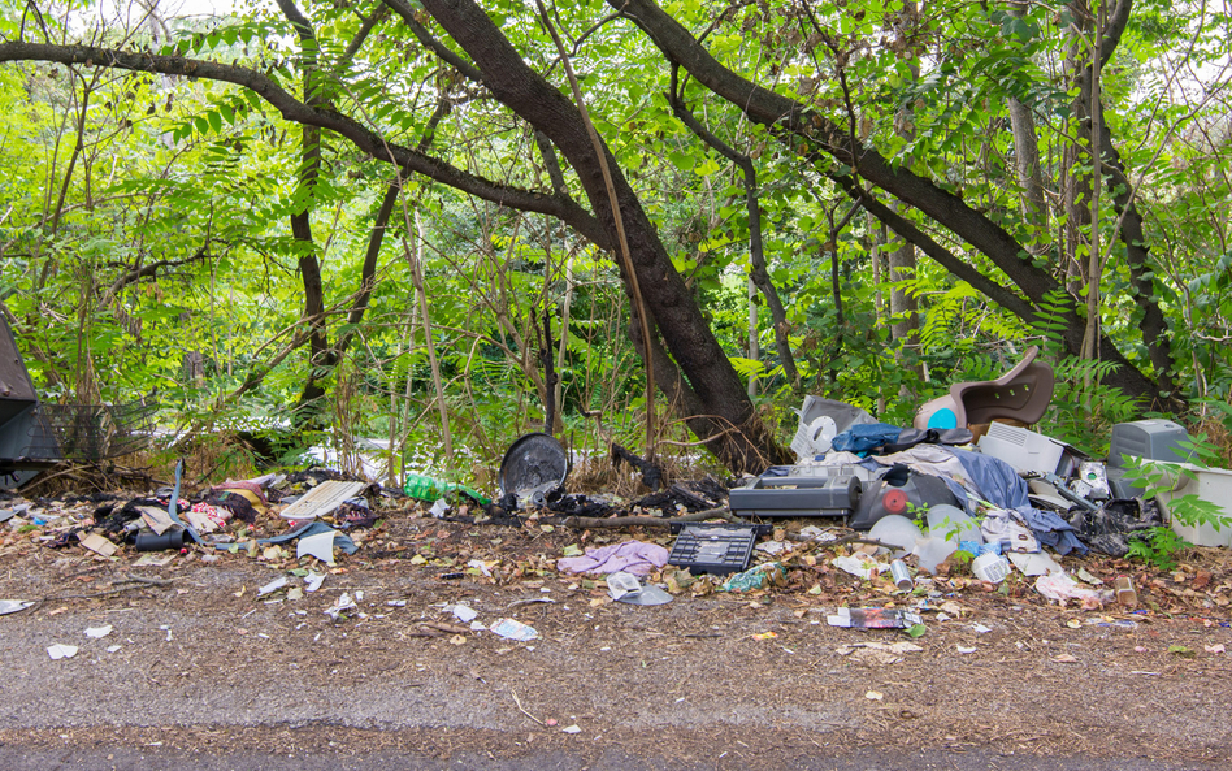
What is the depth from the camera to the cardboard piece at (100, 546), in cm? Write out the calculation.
Opposite edges: (78, 533), (116, 553)
Physical size across the view: about 22.7 cm
Size in pixels = sqrt((116 - 78)^2 + (553 - 533)^2) = 43 px
Focal length: about 810 px
Depth = focal length * physical size / size in pixels = 810 * 22.7 / 43 = 427.6 cm
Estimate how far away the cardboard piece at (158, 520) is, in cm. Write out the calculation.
Opposite edges: (139, 506), (162, 534)
Physical size across the view: about 20.1 cm
Size in pixels = sqrt((162 - 139)^2 + (534 - 506)^2) = 36 px
Depth = focal length * physical size / size in pixels = 810 * 20.1 / 36 = 452.3 cm
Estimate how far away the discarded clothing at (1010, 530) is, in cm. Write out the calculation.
Opposite edges: (980, 532), (1032, 532)
Physical size across the view: about 27.0 cm
Size in pixels = 1032 - 980 = 52 px
Depth = focal length * physical size / size in pixels = 810 * 27.0 / 52 = 420.6 cm
